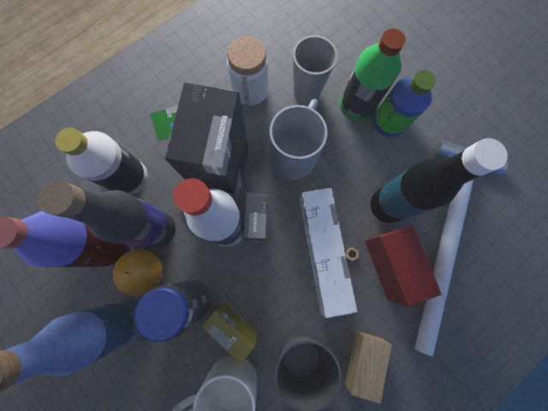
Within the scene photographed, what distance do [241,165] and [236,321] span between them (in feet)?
0.745

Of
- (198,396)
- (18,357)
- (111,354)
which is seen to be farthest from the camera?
(111,354)

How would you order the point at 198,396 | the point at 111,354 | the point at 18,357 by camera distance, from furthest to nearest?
1. the point at 111,354
2. the point at 198,396
3. the point at 18,357

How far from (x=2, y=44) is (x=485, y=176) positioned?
192.5cm

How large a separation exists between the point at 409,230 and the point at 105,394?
1.628 feet

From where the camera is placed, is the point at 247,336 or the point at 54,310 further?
the point at 54,310

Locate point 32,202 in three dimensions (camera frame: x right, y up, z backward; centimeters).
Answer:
(-39.6, 0.5, -48.0)

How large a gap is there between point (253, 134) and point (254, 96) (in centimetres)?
6.2

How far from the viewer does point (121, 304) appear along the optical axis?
411 mm

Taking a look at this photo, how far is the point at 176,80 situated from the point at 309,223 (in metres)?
0.353

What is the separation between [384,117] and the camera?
47.8cm

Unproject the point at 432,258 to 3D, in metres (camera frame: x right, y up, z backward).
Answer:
(0.257, -0.085, -0.474)

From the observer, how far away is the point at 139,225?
348 mm

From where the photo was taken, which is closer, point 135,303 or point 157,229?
point 157,229

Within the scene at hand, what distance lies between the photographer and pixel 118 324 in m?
0.365

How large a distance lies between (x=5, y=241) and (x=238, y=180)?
275 mm

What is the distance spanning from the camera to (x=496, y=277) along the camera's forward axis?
469 mm

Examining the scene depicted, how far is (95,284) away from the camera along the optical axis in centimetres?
45.6

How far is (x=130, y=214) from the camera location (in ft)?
1.078

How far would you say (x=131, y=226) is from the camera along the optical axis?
33.3cm

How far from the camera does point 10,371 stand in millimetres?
227

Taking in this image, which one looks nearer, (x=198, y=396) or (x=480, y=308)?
(x=198, y=396)

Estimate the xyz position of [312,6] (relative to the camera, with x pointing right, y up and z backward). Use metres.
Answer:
(0.075, 0.384, -0.565)
